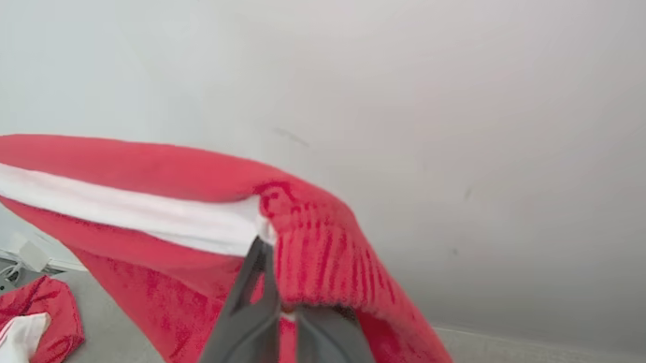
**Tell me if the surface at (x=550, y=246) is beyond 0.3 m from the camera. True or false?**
true

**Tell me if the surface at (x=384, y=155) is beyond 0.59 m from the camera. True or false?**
false

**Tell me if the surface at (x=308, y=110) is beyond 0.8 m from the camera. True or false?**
false

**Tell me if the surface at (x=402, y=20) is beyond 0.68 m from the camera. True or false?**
false

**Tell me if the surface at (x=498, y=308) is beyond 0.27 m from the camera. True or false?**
true

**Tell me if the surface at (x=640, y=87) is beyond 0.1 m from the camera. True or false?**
true

